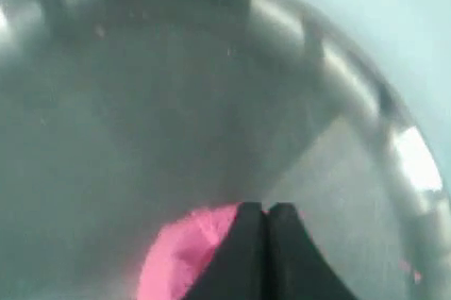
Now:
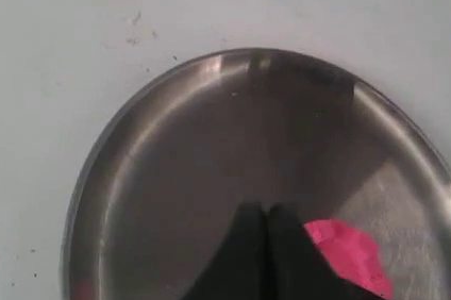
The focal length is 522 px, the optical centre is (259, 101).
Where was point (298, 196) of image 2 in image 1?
[211, 182]
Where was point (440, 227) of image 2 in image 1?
[403, 199]
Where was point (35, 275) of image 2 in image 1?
out of view
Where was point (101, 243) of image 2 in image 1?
out of view
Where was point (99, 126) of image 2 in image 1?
out of view
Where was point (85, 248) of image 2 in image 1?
out of view
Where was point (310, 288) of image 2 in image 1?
on the gripper
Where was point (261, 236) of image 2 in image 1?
on the gripper
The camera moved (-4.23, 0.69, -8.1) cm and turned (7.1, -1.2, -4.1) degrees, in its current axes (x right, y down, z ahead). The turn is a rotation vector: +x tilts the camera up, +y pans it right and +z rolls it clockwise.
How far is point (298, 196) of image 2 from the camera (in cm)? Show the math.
Same point in image 1: (211, 182)
Lens distortion: small
Without the rotation = (211, 182) rotated by (-7.1, 1.2, 4.1) degrees = (213, 246)
Parallax in x = 213 - 298 = -85 px
Pixels from centre = 213 - 259 = -46 px
Depth = (focal length * move right - pixels from centre * move ahead) / parallax = (522 * (-4.23) - (-46) * (-8.1)) / (-85) = (-2208.06 - 372.6) / (-85) = -2580.66 / (-85) = 30.4 cm
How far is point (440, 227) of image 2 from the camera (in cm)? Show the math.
Same point in image 1: (403, 199)
Lens distortion: small
Without the rotation = (403, 199) rotated by (-7.1, 1.2, 4.1) degrees = (410, 280)
Parallax in y = 280 - 227 = 53 px
Pixels from centre = 280 - 101 = 179 px
Depth = (focal length * move down - pixels from centre * move ahead) / parallax = (522 * 0.69 - 179 * (-8.1)) / 53 = (360.18 - (-1449.9)) / 53 = 1810.08 / 53 = 34.2 cm
